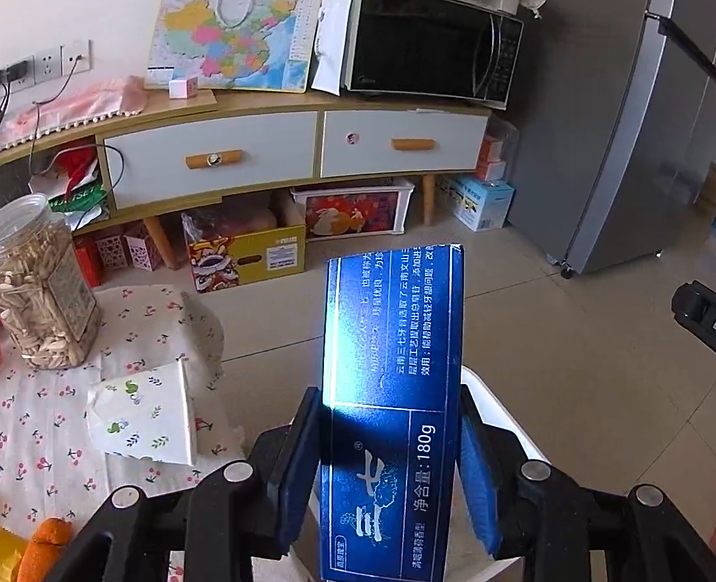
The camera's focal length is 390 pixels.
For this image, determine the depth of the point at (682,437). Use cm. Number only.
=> 62.4
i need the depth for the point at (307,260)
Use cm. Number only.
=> 100.6
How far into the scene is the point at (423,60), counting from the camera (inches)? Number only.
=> 30.2
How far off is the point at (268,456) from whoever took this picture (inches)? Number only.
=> 3.3
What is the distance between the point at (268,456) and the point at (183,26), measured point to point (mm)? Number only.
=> 1041
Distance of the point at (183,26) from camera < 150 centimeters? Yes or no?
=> yes
